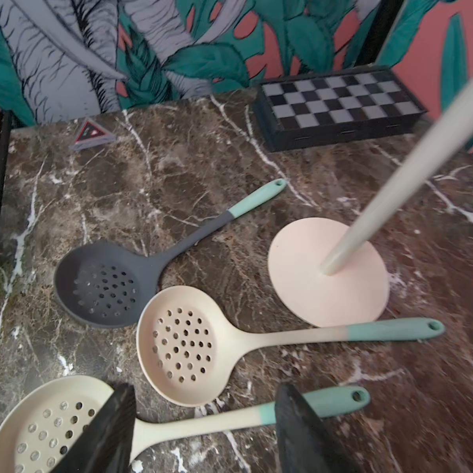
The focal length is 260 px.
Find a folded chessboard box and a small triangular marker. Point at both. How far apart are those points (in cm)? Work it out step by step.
Folded chessboard box: at (339, 105), depth ≈ 41.6 cm
Small triangular marker: at (91, 133), depth ≈ 42.9 cm
Offset in the image plane ≈ 39.6 cm
Depth offset = 42.9 - 41.6 = 1.3 cm
Distance = sqrt(offset in the image plane^2 + depth offset^2) = sqrt(39.6^2 + 1.3^2) = 39.6 cm
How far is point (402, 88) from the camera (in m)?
0.44
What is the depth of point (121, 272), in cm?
31.1
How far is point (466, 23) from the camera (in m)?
0.41
